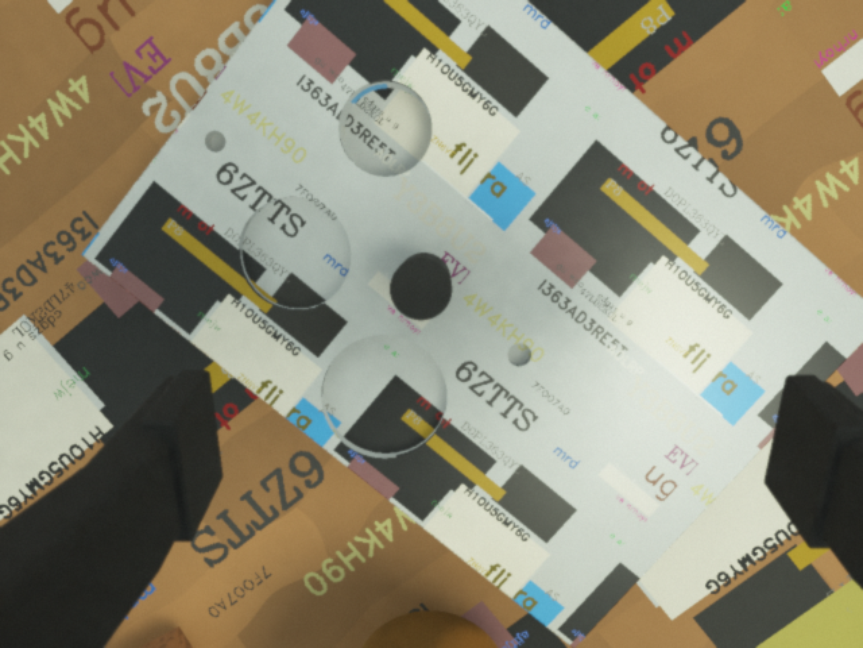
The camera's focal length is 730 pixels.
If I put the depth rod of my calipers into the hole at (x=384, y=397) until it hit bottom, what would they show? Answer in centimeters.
0.4 centimeters.
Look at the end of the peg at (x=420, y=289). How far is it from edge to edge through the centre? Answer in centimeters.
1.6 centimeters.
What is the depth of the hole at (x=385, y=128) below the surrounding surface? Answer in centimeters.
1.2 centimeters.
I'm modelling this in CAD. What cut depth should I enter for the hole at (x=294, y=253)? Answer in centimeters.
0.4 centimeters.
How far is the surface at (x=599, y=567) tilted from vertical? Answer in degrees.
90 deg.
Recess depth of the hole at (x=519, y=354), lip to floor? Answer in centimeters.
0.4 centimeters.
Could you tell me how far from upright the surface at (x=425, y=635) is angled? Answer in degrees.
10 deg.
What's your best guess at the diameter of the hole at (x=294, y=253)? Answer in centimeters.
3.3 centimeters.
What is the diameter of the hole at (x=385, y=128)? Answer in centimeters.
2.6 centimeters.
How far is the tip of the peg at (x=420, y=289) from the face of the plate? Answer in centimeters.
3.0 centimeters.
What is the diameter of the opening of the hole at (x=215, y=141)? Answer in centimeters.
0.6 centimeters.
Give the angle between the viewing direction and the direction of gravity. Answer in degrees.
8 deg.
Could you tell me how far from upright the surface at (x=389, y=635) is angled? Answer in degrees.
10 deg.
